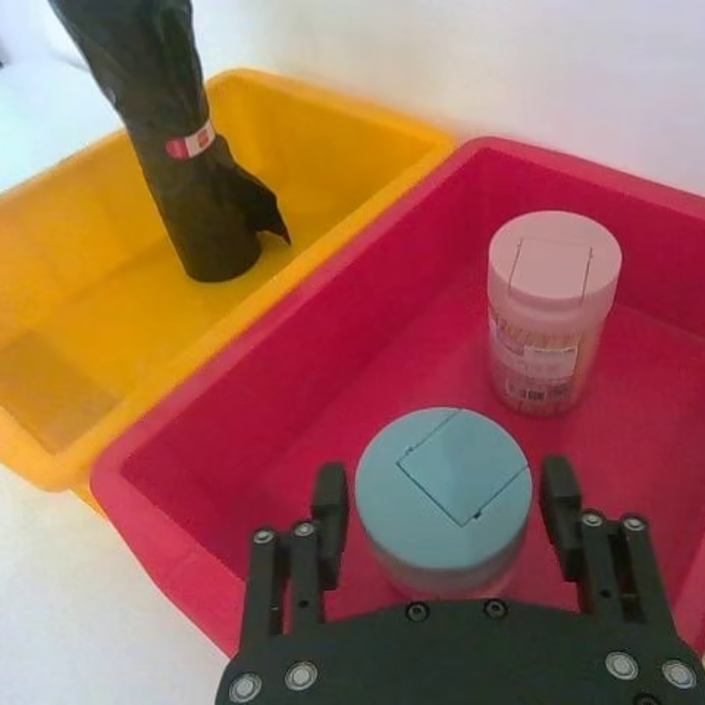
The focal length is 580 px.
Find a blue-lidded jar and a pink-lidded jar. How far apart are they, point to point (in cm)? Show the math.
Blue-lidded jar: pixel (439, 498), depth ≈ 15.4 cm
Pink-lidded jar: pixel (550, 310), depth ≈ 20.7 cm
Offset across the image ≈ 6.8 cm
Depth offset = 20.7 − 15.4 = 5.3 cm
Distance = √(offset across the image² + depth offset²) = √(6.8² + 5.3²) = 8.6 cm
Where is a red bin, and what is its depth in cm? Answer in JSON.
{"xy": [682, 442], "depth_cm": 24.8}
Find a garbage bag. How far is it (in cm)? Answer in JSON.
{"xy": [169, 134], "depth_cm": 26.5}
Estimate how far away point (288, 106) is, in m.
0.35
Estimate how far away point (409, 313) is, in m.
0.30
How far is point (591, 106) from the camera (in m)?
0.26
